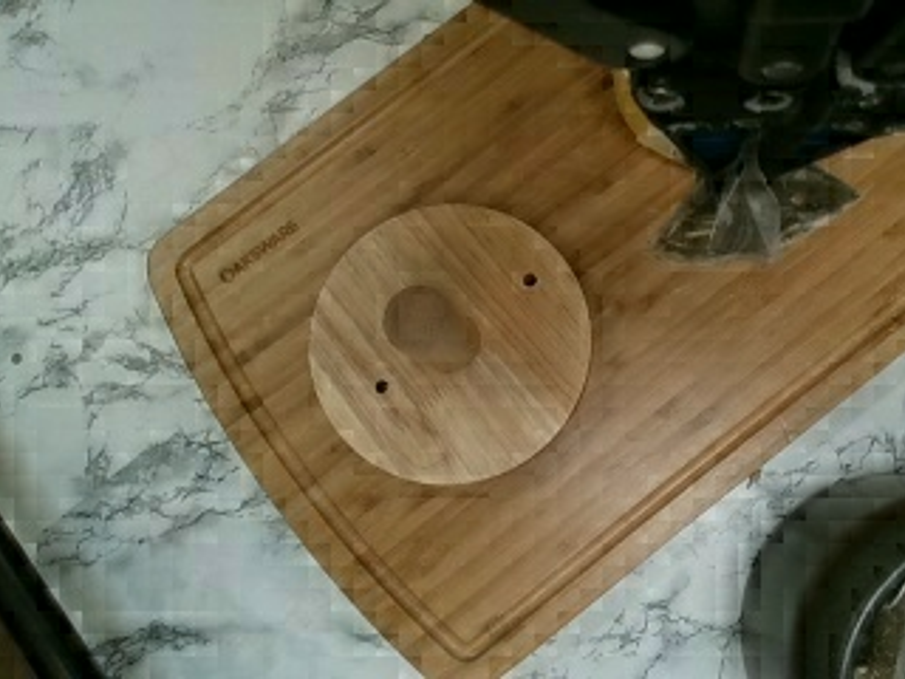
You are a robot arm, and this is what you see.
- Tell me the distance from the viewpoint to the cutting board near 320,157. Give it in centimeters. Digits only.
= 48.6
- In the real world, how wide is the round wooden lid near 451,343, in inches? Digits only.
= 5.6
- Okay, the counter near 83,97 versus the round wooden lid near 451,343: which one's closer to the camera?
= round wooden lid
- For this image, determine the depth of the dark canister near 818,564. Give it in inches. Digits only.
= 13.6
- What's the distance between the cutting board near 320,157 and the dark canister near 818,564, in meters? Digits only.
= 0.335
